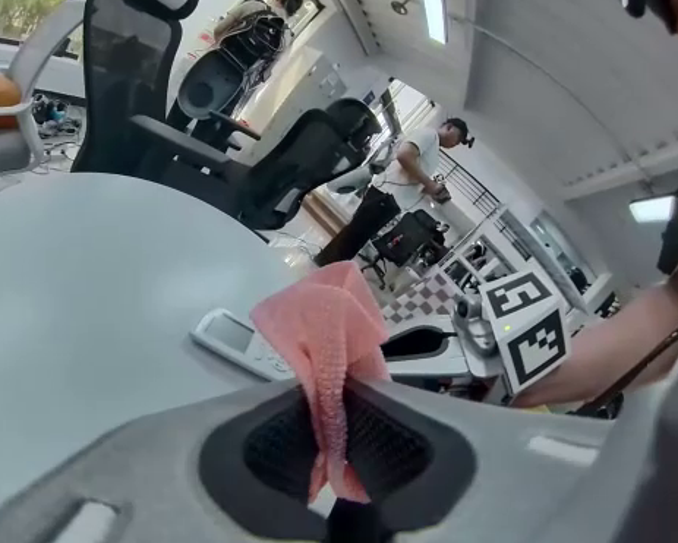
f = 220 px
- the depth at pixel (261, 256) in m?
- 0.367 metres
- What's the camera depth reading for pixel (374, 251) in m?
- 3.092 metres
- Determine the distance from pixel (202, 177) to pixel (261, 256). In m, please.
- 0.760 metres
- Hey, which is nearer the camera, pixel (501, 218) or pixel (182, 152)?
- pixel (182, 152)
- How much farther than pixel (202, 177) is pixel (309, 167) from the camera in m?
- 0.162 metres
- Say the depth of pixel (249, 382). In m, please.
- 0.200 metres
